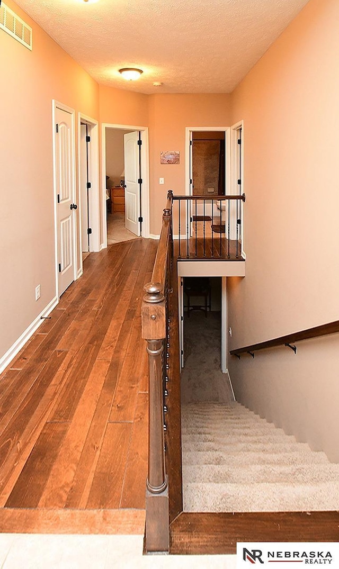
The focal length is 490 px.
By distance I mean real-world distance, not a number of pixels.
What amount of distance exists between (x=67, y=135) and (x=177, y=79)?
221 cm

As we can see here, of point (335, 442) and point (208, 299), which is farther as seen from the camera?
point (208, 299)

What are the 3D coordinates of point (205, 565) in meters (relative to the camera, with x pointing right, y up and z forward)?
(0.13, -1.06, 1.84)

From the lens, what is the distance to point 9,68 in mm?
3818

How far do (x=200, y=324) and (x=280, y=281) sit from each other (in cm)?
628

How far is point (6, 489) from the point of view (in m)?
2.32

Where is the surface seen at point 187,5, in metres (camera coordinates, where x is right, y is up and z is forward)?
(0.15, 2.32, 4.05)

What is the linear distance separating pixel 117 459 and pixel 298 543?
1002 millimetres

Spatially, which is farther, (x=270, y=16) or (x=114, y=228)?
(x=114, y=228)

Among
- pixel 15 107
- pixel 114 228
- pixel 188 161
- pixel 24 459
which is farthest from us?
pixel 114 228

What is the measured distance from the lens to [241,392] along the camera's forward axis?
24.1 feet

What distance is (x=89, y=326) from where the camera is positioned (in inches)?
182

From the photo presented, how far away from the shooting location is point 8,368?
3.74 meters

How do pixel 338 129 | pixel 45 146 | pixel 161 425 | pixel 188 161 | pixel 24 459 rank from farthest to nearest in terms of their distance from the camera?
pixel 188 161 > pixel 45 146 > pixel 338 129 > pixel 24 459 > pixel 161 425

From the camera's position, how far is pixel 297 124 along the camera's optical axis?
4250 millimetres

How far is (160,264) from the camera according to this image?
2.43 meters

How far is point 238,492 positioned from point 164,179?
721 centimetres

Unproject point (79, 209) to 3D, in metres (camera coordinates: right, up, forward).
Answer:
(-1.26, 1.05, 6.84)

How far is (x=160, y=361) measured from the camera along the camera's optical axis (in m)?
1.83

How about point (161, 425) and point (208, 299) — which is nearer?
point (161, 425)

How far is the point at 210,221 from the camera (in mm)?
11305

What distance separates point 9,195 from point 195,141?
9.84m

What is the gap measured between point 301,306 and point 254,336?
2.26 meters
